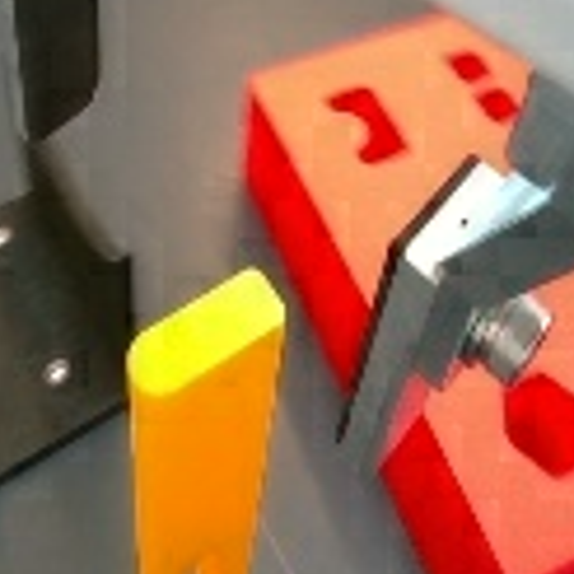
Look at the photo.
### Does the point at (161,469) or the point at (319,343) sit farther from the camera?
The point at (319,343).

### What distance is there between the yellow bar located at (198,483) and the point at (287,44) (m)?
About 0.338 m.

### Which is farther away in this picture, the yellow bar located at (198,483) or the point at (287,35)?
The point at (287,35).

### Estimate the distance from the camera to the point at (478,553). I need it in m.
About 0.278 m.

